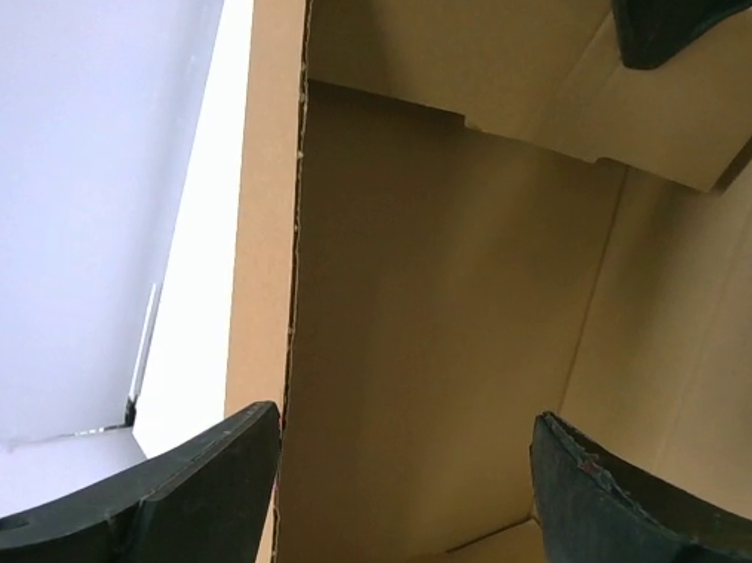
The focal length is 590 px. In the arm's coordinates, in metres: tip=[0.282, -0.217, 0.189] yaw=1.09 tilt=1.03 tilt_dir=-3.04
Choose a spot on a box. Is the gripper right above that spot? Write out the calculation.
Box: pixel (493, 279)
Spot straight below the gripper: (664, 366)
Gap right in the image ≈ -0.053 m
Gap up in the image ≈ 0.040 m
Image right, in the arm's axes = (cos(yaw), sin(yaw)) = (cos(1.09), sin(1.09)) = (0.462, 0.887)
Image up, in the arm's axes = (-sin(yaw), cos(yaw)) = (-0.887, 0.462)
Move = gap right · image right + gap up · image up = -0.053 · (0.462, 0.887) + 0.040 · (-0.887, 0.462) = (-0.060, -0.029) m
Goal = tip + move = (0.282, -0.217) + (-0.060, -0.029) = (0.222, -0.246) m
Length of the move = √((-0.060)² + (-0.029)²) = 0.067 m
Lined up (within 0.02 m)? 0.067 ≥ 0.02, so no
